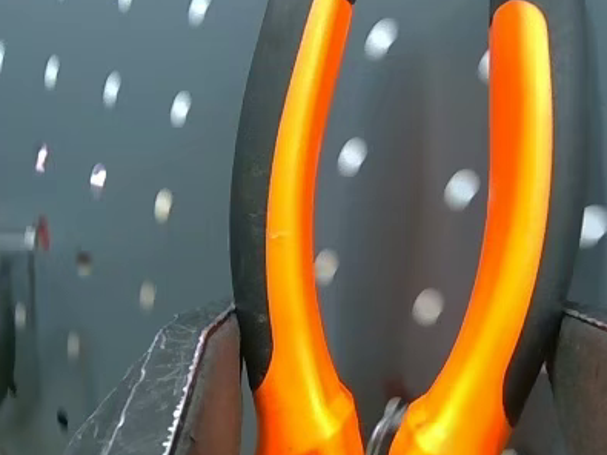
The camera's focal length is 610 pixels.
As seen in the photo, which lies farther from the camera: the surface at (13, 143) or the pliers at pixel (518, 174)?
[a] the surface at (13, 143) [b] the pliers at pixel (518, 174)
[a]
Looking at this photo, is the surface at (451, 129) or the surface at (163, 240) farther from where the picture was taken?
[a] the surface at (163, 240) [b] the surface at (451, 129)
[a]
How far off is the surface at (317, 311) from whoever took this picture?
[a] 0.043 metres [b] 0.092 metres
[b]
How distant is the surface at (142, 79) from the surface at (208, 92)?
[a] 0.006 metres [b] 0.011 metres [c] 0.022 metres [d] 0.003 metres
[c]
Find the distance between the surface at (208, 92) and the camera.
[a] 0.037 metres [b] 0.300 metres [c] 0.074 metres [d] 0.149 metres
[d]
